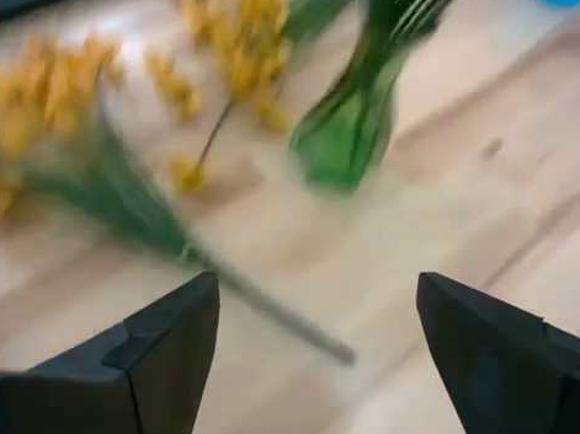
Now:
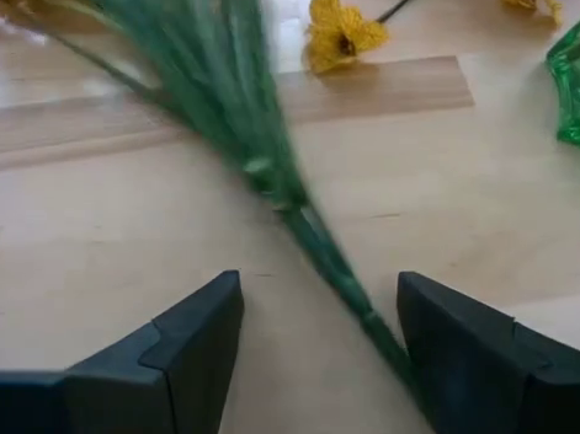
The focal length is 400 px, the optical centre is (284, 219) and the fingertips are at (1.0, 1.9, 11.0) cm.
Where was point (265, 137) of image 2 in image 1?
[180, 236]
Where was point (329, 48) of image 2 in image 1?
[186, 182]
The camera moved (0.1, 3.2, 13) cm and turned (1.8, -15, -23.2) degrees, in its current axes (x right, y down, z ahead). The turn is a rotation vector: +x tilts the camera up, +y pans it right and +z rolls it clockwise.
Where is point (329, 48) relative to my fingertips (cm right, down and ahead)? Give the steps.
Match in image 1: (186, 182)
Lens distortion: small
Corrected for the turn = (186, 182) rotated by (-1.8, 15, 23.2) degrees = (309, 181)
Shift in y = 181 - 48 = 133 px
Pixels from centre = 181 - 219 = -38 px
Depth = (focal length * move down - pixels from centre * move ahead) / shift = (400 * 3.2 - (-38) * 13) / 133 = (1280 - (-494)) / 133 = 1774 / 133 = 13.3 cm
Right of the camera = (x - centre x) * depth / focal length = (329 - 284) * 13.3 / 400 = 1.5 cm
Down from the camera = (y - centre y) * depth / focal length = (48 - 219) * 13.3 / 400 = -5.7 cm
Offset = (right, down, depth) - fingertips = (1.5, -5.7, 13.3) - (1.0, 1.9, 11.0) = (0.5, -7.6, 2.3) cm
Is that point where the fingertips would close? no
